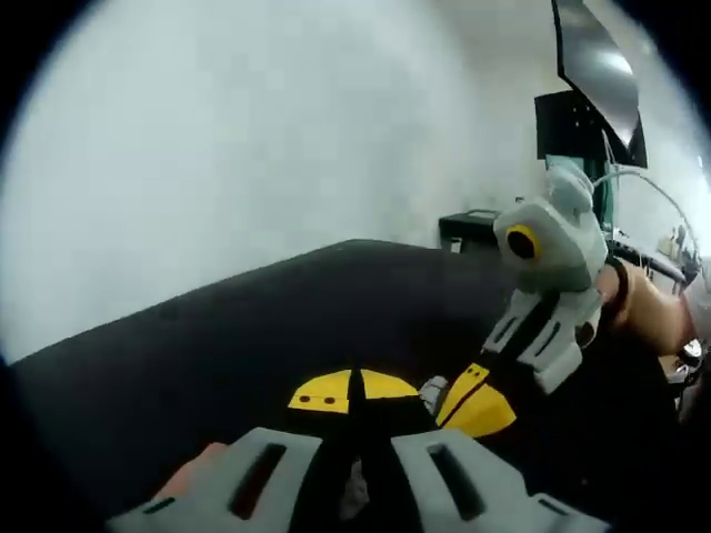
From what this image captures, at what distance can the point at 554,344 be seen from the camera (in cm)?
9.0

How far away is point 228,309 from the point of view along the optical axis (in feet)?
0.915

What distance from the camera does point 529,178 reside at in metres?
1.627

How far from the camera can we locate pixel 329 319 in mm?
267

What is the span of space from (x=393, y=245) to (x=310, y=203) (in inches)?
9.31

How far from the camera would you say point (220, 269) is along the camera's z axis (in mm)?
375

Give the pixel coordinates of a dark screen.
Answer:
(594, 56)

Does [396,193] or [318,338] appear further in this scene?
[396,193]

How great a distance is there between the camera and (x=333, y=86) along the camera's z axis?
0.474m

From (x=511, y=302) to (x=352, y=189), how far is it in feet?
1.791

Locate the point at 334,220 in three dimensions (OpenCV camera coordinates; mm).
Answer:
(-66, -120, 596)

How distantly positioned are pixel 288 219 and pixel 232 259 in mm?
149

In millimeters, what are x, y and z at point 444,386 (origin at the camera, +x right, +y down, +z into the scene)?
(64, 90, 153)

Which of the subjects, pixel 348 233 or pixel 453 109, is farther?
pixel 453 109

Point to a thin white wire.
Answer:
[668,198]

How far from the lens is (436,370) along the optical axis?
181 mm

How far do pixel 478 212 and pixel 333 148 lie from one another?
146.8 cm

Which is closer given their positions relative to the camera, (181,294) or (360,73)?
(181,294)

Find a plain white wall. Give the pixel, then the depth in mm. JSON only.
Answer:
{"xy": [244, 144], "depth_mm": 355}

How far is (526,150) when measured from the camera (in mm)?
1550
